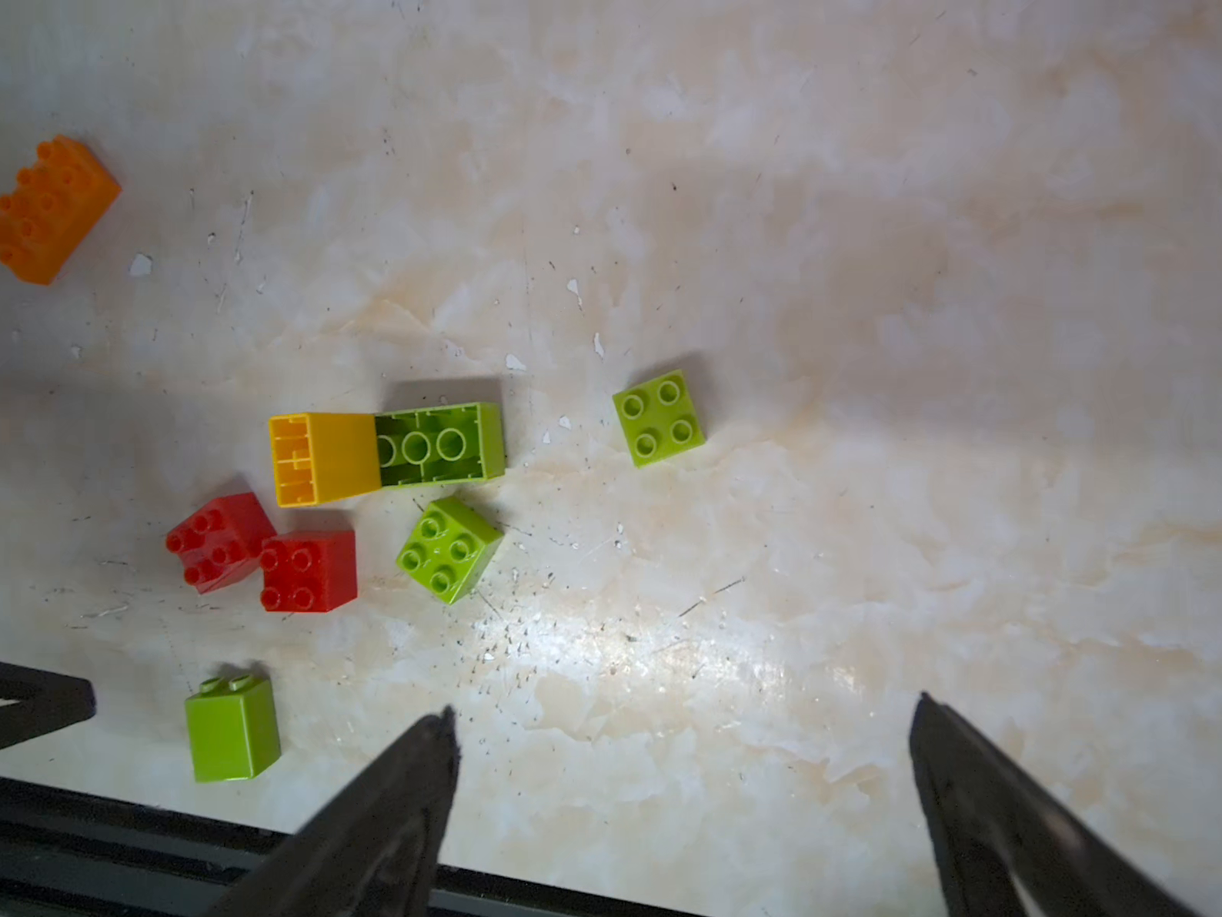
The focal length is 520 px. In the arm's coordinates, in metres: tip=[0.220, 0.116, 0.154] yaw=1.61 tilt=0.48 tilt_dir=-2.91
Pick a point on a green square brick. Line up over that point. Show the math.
Green square brick: at (231, 710)
Going straight down, the gripper lands at: (716, 564)
Offset right in the image ≈ -0.232 m
Offset up in the image ≈ -0.068 m
Image right, in the arm's axes = (cos(yaw), sin(yaw)) = (cos(1.61), sin(1.61)) = (-0.039, 0.999)
Image up, in the arm's axes = (-sin(yaw), cos(yaw)) = (-0.999, -0.039)
Move = offset right × image right + offset up × image up = -0.232 × (-0.039, 0.999) + (-0.068) × (-0.999, -0.039) = (0.077, -0.229) m
New position = tip + move = (0.220, 0.116) + (0.077, -0.229) = (0.297, -0.113) m
Length of the move = √(0.077² + (-0.229)²) = 0.242 m
Lined up already (within 0.02 m)? 0.242 ≥ 0.02, so no
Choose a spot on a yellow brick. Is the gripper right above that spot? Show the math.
Yellow brick: at (323, 447)
Going straight down, the gripper lands at: (716, 564)
Offset right in the image ≈ -0.145 m
Offset up in the image ≈ 0.050 m
Image right, in the arm's axes = (cos(yaw), sin(yaw)) = (cos(1.61), sin(1.61)) = (-0.039, 0.999)
Image up, in the arm's axes = (-sin(yaw), cos(yaw)) = (-0.999, -0.039)
Move = offset right × image right + offset up × image up = -0.145 × (-0.039, 0.999) + 0.050 × (-0.999, -0.039) = (-0.044, -0.147) m
New position = tip + move = (0.220, 0.116) + (-0.044, -0.147) = (0.176, -0.031) m
Length of the move = √((-0.044)² + (-0.147)²) = 0.153 m
Lined up (within 0.02 m)? 0.153 ≥ 0.02, so no
